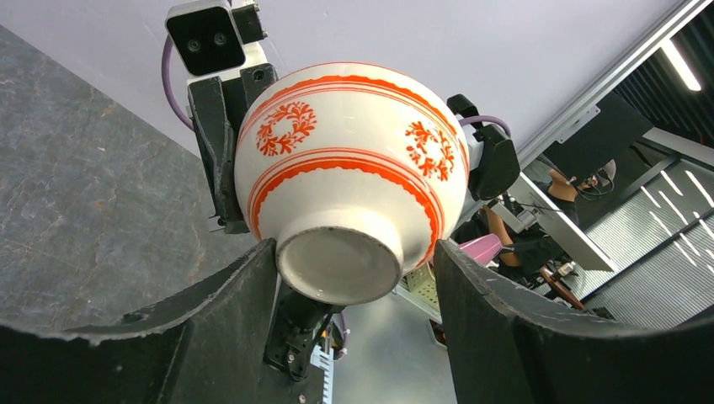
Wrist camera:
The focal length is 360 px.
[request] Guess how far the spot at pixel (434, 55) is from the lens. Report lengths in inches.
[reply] 27.6
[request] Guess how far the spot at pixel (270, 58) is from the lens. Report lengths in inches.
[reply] 26.8
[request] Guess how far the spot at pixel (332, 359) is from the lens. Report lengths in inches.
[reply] 22.5
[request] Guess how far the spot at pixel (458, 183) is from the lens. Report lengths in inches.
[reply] 6.1
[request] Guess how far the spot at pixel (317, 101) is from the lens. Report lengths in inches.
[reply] 5.4
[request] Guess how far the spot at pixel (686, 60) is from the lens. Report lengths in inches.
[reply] 116.6
